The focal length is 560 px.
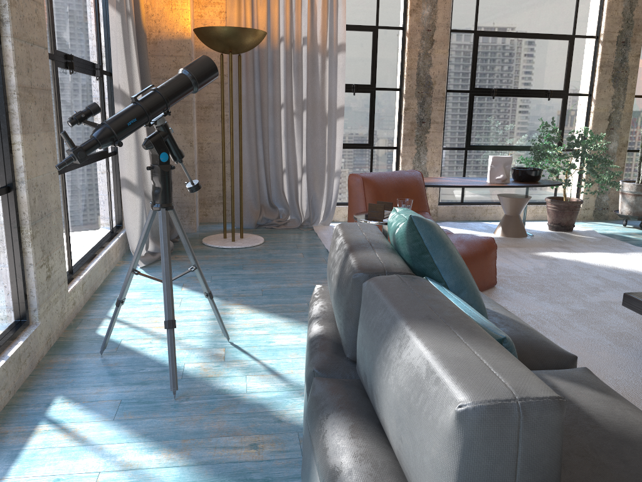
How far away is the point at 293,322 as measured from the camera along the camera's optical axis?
124 inches

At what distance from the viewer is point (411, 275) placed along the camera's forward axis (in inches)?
70.1

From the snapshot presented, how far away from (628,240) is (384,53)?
3.13 meters

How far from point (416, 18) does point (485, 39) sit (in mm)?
839

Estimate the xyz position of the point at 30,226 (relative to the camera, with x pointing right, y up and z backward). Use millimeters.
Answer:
(-1317, 64, -2520)

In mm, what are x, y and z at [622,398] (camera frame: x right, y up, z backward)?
(892, -464, -1643)

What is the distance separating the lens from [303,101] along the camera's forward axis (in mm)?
5699

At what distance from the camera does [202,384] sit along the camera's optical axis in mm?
2427

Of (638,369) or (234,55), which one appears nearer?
(638,369)

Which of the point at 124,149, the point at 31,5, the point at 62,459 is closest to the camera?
the point at 62,459

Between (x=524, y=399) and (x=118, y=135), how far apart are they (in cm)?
182

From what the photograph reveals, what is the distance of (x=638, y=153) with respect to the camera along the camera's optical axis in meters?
6.61

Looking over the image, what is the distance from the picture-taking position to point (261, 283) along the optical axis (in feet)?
12.7

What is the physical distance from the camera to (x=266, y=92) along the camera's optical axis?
5535 millimetres

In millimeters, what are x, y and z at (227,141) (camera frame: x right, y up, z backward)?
(-975, 1040, -5820)

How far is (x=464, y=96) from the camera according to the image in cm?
615

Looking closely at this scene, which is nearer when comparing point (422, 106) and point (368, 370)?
point (368, 370)

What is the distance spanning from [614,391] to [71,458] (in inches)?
69.9

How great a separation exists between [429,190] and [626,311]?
3063 mm

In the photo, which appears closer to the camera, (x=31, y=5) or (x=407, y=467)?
(x=407, y=467)

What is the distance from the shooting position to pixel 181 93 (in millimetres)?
2382

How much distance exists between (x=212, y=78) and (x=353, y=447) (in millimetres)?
1768

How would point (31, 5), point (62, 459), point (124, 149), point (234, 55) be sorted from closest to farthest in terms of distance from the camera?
point (62, 459) → point (31, 5) → point (124, 149) → point (234, 55)
